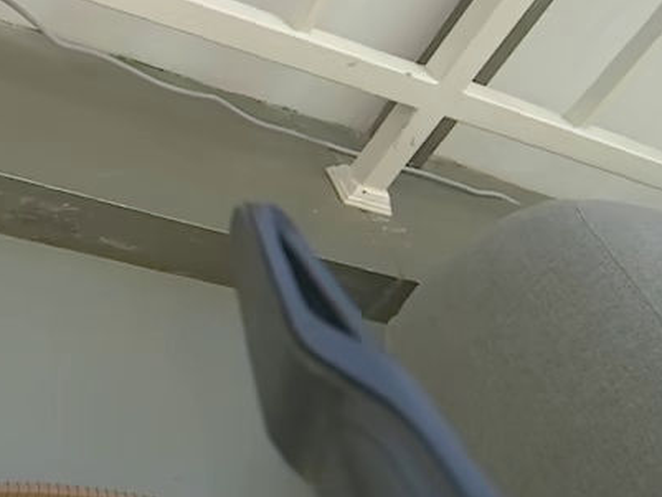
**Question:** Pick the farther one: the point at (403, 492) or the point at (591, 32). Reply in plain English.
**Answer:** The point at (591, 32) lies farther out.

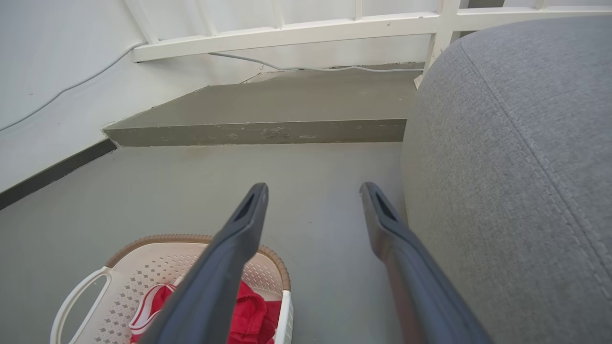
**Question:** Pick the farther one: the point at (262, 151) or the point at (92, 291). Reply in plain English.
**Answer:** The point at (262, 151) lies farther out.

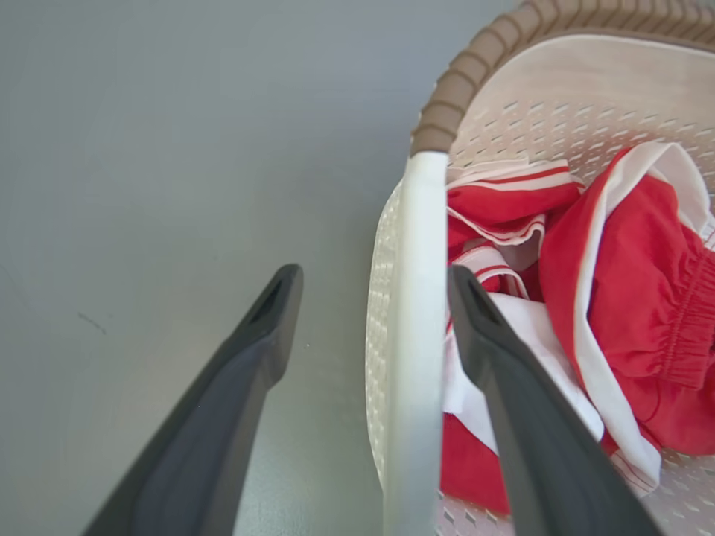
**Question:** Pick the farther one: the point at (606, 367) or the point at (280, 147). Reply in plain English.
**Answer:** The point at (280, 147) lies farther out.

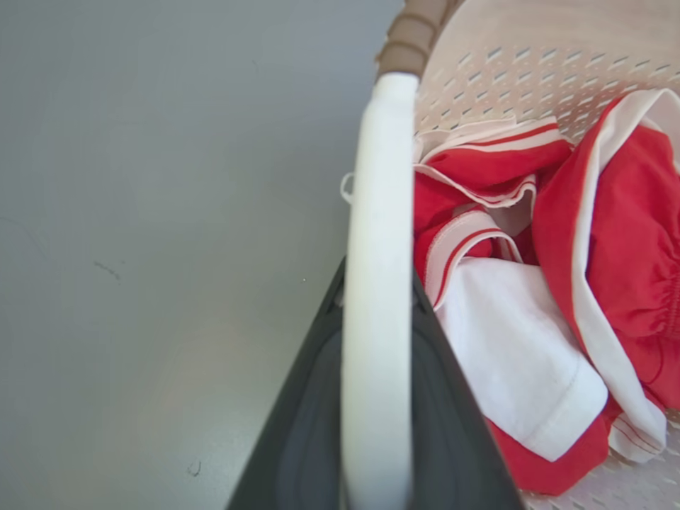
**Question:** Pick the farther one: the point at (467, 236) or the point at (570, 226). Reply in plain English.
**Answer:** The point at (467, 236) lies farther out.

